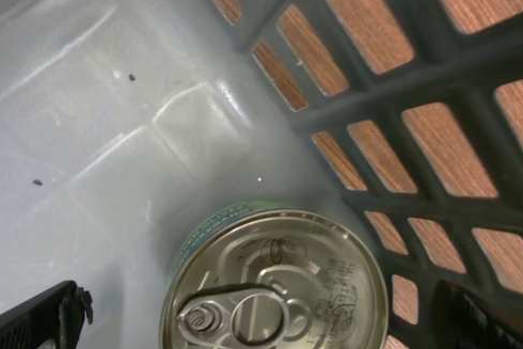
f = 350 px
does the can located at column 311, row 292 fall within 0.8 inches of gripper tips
no
